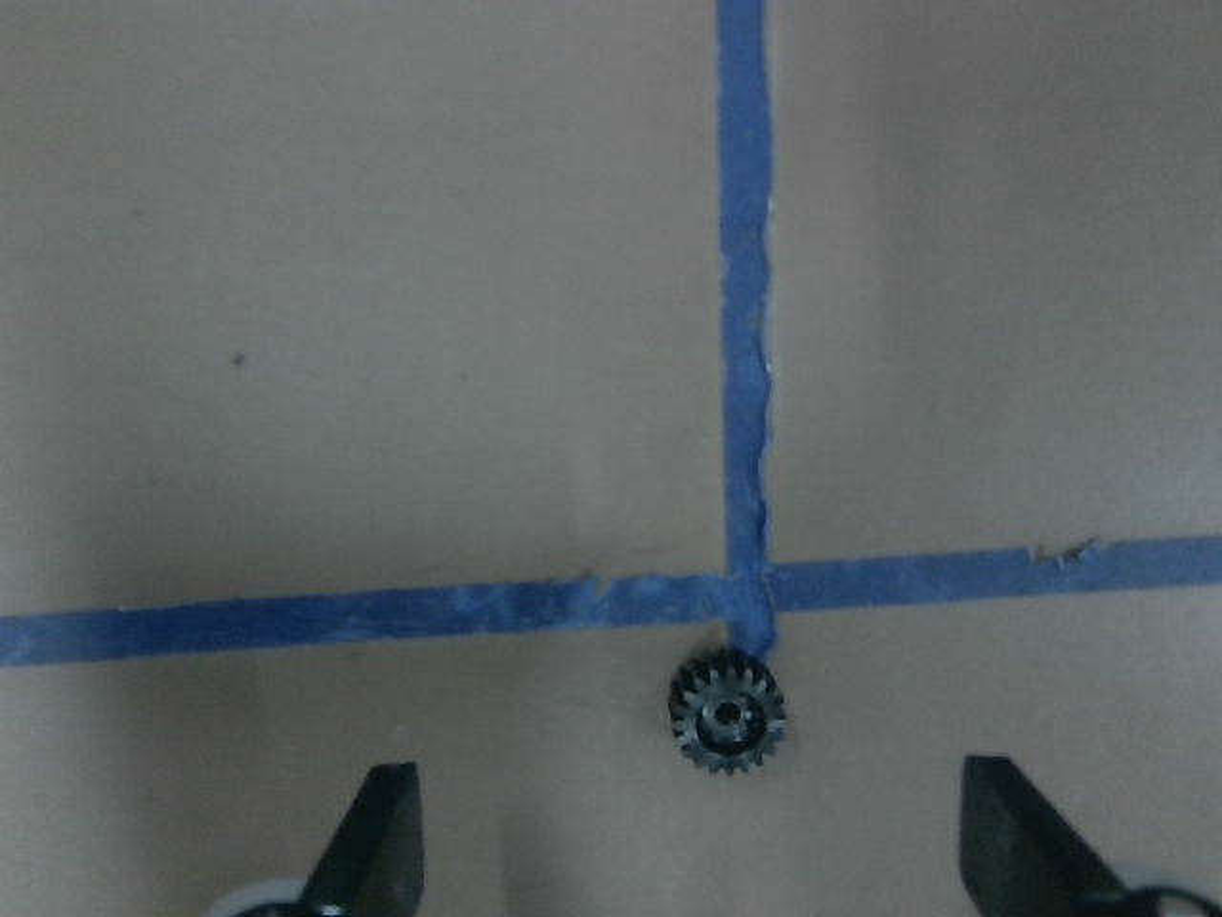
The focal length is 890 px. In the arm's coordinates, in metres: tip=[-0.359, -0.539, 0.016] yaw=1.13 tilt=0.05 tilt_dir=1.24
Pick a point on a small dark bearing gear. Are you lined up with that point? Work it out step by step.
Small dark bearing gear: pixel (728, 705)
Where the gripper would land: (678, 754)
Error right in the picture: about 0.009 m
Error up in the picture: about 0.009 m
Picture right, in the arm's axes = (cos(yaw), sin(yaw)) = (cos(1.13), sin(1.13)) = (0.427, 0.904)
Picture up, in the arm's axes = (-sin(yaw), cos(yaw)) = (-0.904, 0.427)
Move = error right * picture right + error up * picture up = 0.009 * (0.427, 0.904) + 0.009 * (-0.904, 0.427) = (-0.004, 0.012) m
Goal = tip + move = (-0.359, -0.539) + (-0.004, 0.012) = (-0.363, -0.527) m
Distance to move = sqrt((-0.004)^2 + 0.012^2) = 0.013 m
Lined up (within 0.02 m)? 0.013 < 0.02, so yes
